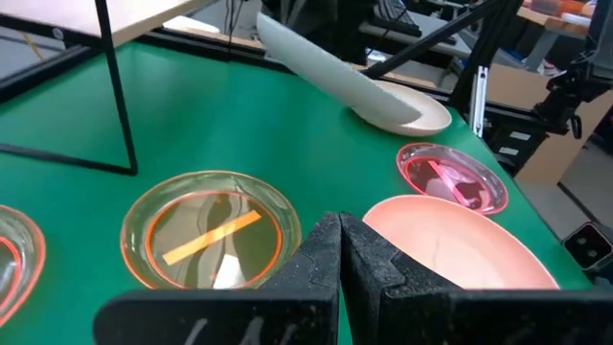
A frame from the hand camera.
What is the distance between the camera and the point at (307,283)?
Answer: Roughly 6.1 cm.
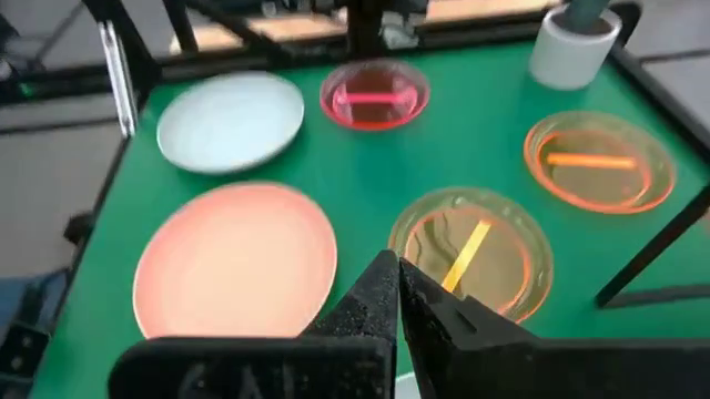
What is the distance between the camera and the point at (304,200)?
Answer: Roughly 37.7 cm.
